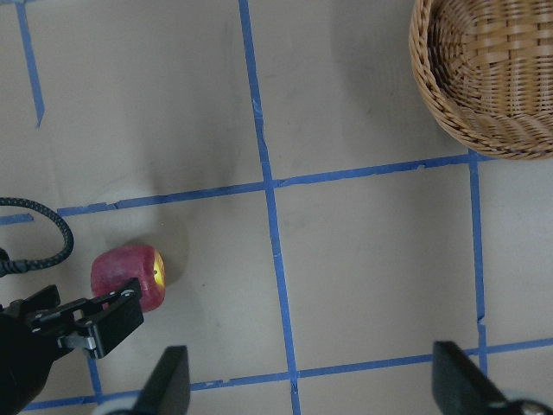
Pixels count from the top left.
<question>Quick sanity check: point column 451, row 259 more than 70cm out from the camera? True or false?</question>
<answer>false</answer>
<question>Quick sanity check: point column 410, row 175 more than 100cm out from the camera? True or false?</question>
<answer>false</answer>
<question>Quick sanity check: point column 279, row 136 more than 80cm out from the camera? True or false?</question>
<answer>false</answer>
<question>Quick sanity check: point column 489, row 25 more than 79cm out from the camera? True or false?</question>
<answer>false</answer>
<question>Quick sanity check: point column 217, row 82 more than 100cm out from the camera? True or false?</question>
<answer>false</answer>
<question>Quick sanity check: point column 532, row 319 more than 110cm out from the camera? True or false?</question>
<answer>false</answer>
